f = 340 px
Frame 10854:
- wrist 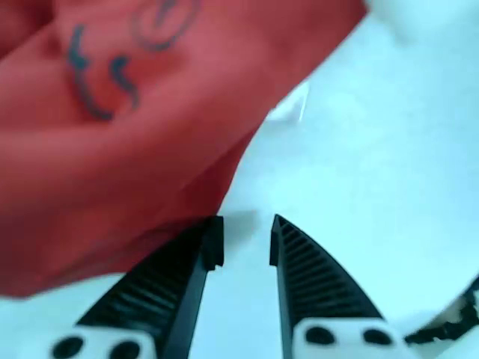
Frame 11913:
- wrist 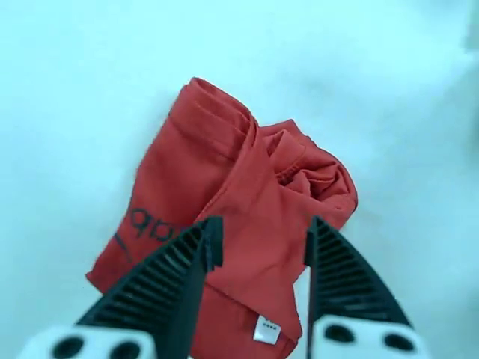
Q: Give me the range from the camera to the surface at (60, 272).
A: Seen from the camera, the surface at (60, 272) lies at a depth of 26.1 cm.
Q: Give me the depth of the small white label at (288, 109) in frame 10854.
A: The distance between the camera and the small white label at (288, 109) in frame 10854 comes out to 11.7 cm.
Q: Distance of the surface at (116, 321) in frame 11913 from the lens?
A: From the lens, the surface at (116, 321) in frame 11913 is about 8.1 cm away.
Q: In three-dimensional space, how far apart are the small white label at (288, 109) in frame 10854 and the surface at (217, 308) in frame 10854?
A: The vector from the small white label at (288, 109) in frame 10854 to the surface at (217, 308) in frame 10854 has a length of 9.6 cm.
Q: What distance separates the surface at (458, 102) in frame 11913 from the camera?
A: From the lens, the surface at (458, 102) in frame 11913 is about 21.3 cm away.
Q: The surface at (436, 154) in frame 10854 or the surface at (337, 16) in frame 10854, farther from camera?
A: Of the pair the surface at (436, 154) in frame 10854 and the surface at (337, 16) in frame 10854, the one farther out is the surface at (436, 154) in frame 10854.
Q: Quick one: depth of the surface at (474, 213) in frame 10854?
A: Relative to the camera, the surface at (474, 213) in frame 10854 sits at a depth of 15.1 cm.
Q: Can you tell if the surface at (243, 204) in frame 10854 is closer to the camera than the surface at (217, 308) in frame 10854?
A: Yes
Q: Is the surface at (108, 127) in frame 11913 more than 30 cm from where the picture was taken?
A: No
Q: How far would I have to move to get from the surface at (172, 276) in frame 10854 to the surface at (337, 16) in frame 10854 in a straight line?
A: The distance separating the surface at (172, 276) in frame 10854 and the surface at (337, 16) in frame 10854 is roughly 9.4 cm.
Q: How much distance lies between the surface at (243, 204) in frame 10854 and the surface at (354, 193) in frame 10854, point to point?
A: The distance from the surface at (243, 204) in frame 10854 to the surface at (354, 193) in frame 10854 is 4.6 cm.
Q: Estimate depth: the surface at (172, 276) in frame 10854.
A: The surface at (172, 276) in frame 10854 is at a depth of 9.8 cm.
